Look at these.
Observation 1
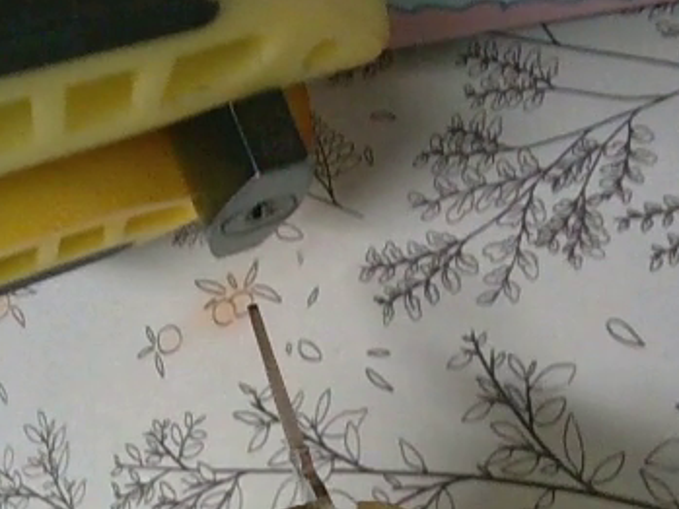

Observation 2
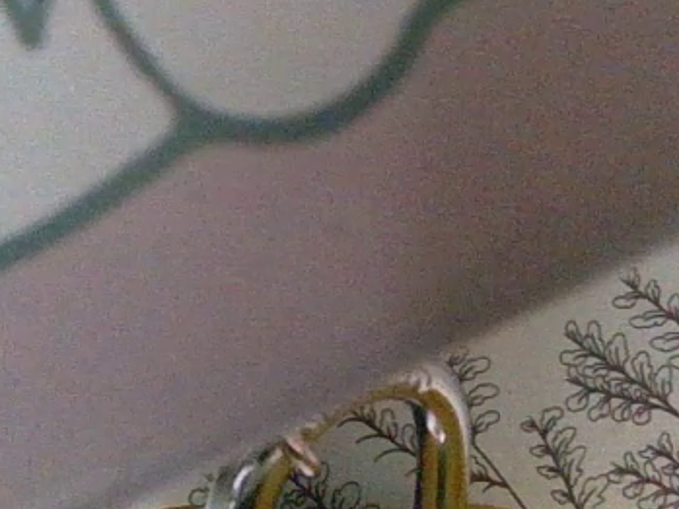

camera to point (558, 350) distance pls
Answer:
About 98 mm.
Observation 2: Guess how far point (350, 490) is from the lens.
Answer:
About 97 mm.
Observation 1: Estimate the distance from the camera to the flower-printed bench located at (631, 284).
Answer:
About 109 mm.
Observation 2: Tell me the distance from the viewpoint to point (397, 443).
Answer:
About 97 mm.
